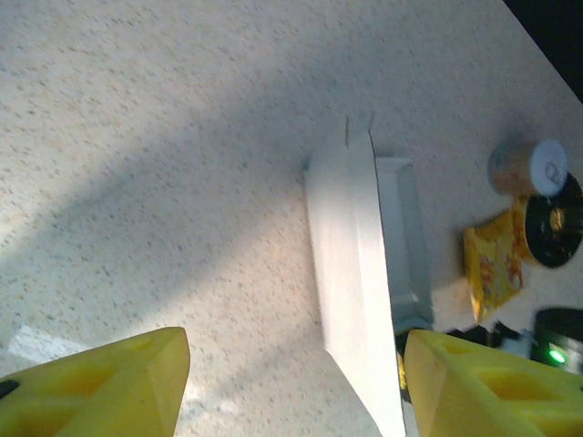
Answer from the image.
How far away from the viewer does the point at 17,39 sit?
Approximately 28.5 centimetres.
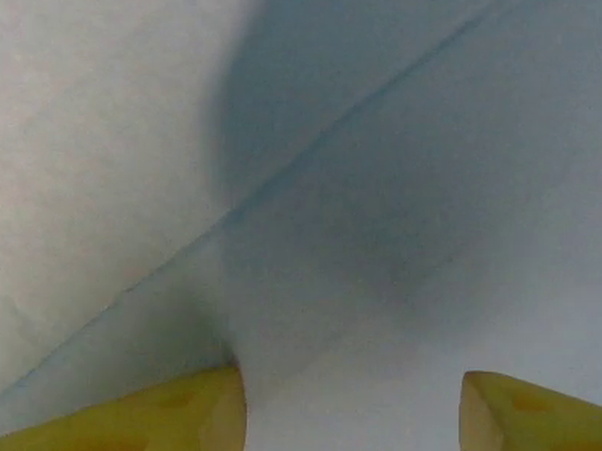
How far away from the viewer does the point at 553,31 sit?
Approximately 7.9 centimetres.
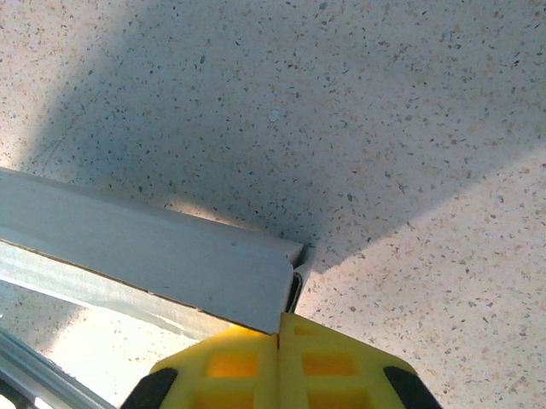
How far away from the viewer does the point at 252,192 sit?
Approximately 23.0 centimetres.
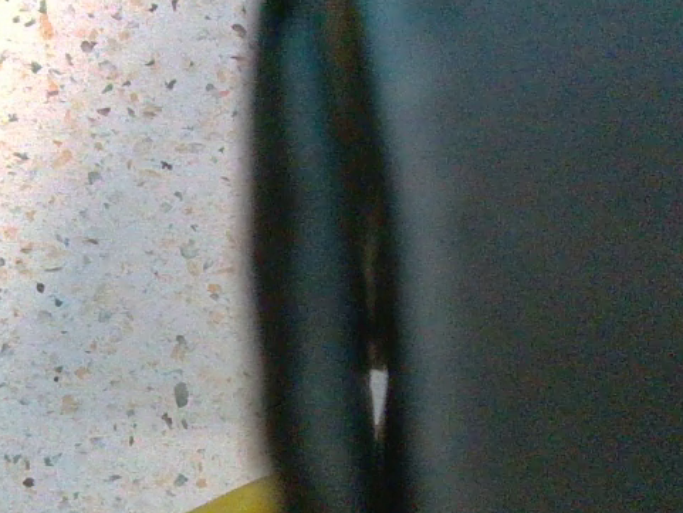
How far away from the viewer does the point at 332,247 sit?
Approximately 12.5 centimetres.
